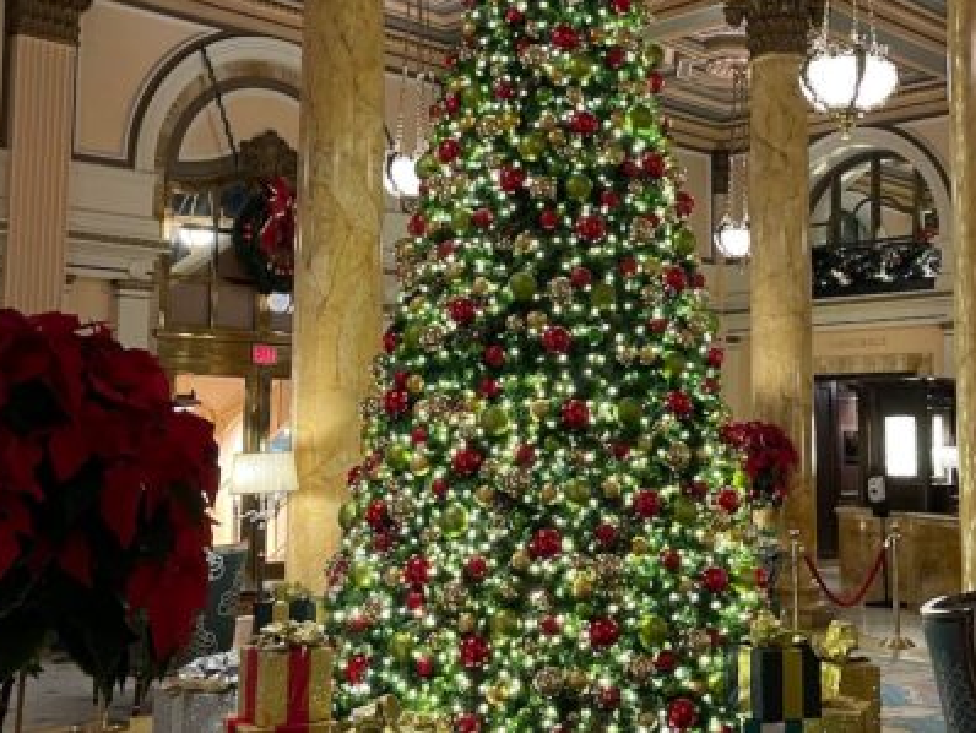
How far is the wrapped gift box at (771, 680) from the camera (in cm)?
371.1
